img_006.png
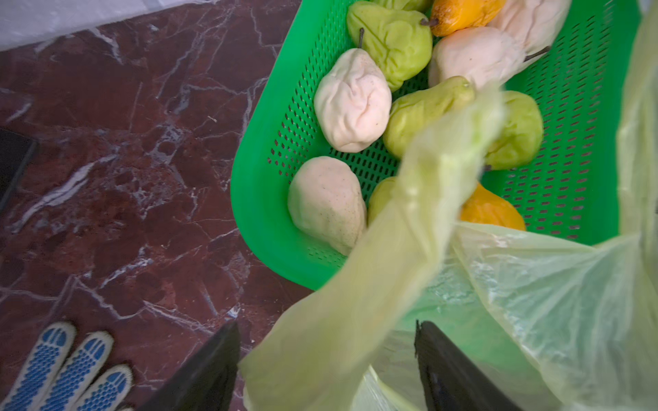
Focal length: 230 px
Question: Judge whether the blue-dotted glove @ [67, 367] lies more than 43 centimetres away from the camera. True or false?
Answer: False

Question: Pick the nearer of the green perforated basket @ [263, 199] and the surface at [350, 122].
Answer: The green perforated basket @ [263, 199]

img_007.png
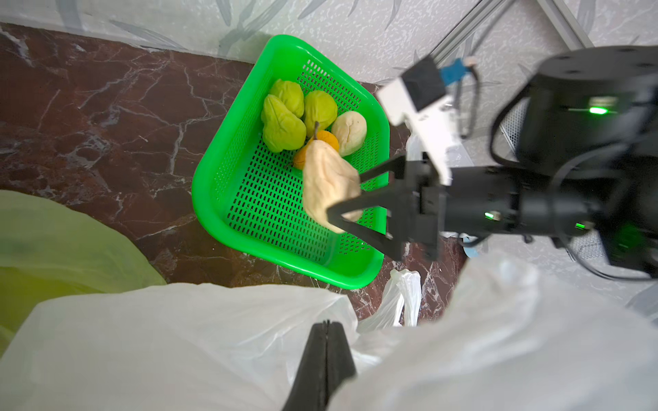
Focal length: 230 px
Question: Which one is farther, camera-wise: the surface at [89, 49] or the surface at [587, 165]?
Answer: The surface at [89, 49]

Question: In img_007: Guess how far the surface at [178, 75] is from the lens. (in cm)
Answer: 37.6 centimetres

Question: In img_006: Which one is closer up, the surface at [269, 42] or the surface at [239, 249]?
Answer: The surface at [239, 249]

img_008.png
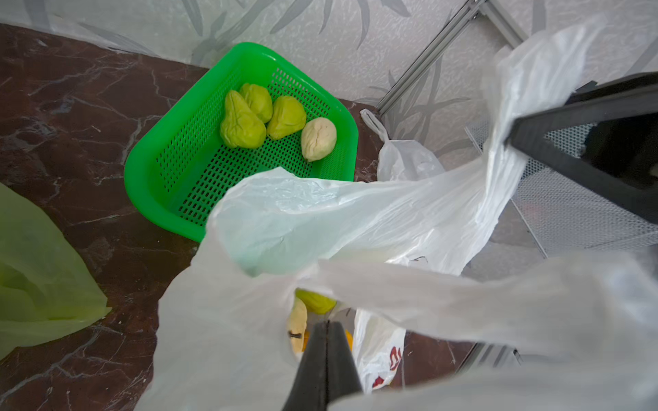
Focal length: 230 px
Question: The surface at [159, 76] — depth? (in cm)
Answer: 40.0 centimetres

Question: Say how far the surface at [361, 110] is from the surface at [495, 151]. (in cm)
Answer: 63.9 centimetres

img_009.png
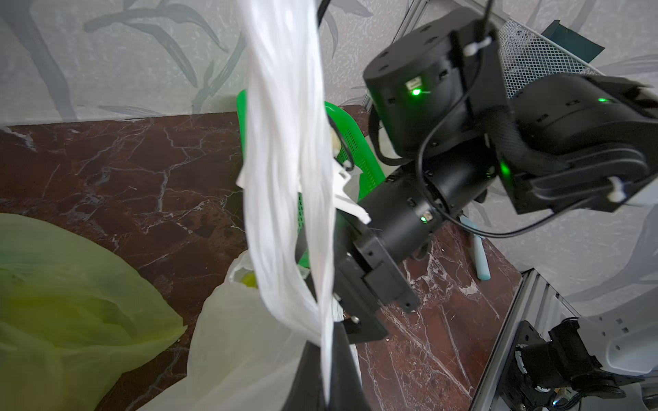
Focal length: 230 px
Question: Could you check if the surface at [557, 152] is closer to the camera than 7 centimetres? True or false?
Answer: False

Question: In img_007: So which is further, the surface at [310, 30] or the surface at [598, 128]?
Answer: The surface at [310, 30]

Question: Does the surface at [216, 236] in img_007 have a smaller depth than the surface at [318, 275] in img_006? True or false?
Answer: False

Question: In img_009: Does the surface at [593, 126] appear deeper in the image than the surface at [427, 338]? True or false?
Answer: False

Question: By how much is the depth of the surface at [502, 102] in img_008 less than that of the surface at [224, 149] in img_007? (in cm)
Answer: 14.4 centimetres

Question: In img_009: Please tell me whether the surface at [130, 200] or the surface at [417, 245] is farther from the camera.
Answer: The surface at [130, 200]

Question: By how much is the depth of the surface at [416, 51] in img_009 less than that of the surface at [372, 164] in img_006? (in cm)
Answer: 12.7 centimetres

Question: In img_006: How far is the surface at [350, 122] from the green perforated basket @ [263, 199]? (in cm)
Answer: 9.9 centimetres

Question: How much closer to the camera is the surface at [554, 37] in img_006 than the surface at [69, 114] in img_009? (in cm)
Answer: 17.0 centimetres

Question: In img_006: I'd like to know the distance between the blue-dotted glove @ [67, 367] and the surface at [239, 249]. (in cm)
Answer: 18.2 centimetres

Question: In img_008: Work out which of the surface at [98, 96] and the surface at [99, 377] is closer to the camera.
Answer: The surface at [99, 377]

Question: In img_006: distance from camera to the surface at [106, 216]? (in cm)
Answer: 24.8 centimetres

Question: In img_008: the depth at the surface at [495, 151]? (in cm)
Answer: 14.4 centimetres

